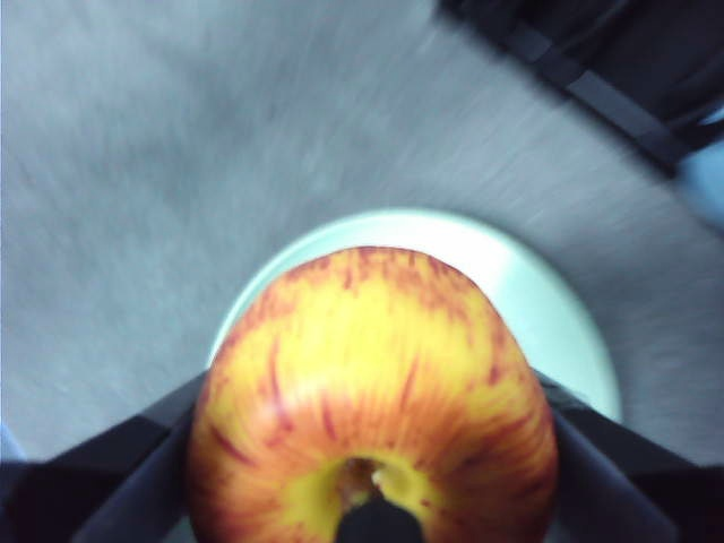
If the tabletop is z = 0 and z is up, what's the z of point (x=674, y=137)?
25 mm

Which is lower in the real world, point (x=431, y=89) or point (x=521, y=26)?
point (x=431, y=89)

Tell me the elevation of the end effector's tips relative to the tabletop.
143 mm

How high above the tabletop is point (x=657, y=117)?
17 mm

